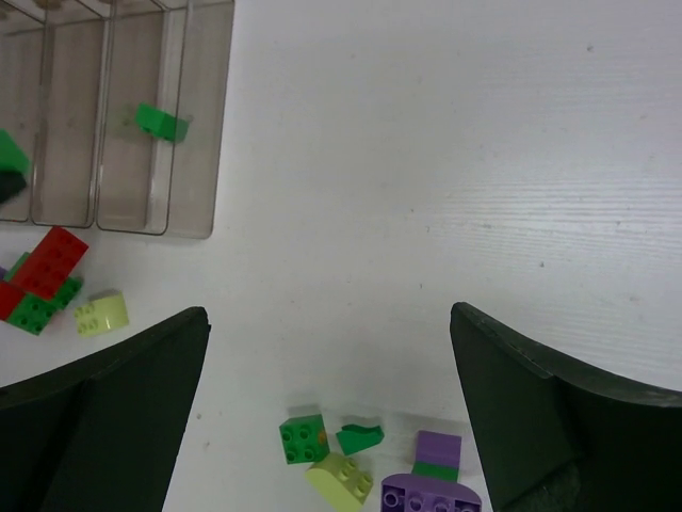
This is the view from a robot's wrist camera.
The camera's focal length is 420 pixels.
Query: narrower than 2 cm, the green brick @ <304, 434>? Answer in JSON.
Result: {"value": false}
Query: I need the length of the red plastic two-by-four lego brick @ <46, 269>. [cm] Answer in JSON.
Result: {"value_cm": 6.2}
Query: Which sits further from the lens, the red plastic two-by-four lego brick @ <46, 269> or the green brick @ <304, 434>? Answer in JSON.
Result: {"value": "red plastic two-by-four lego brick"}
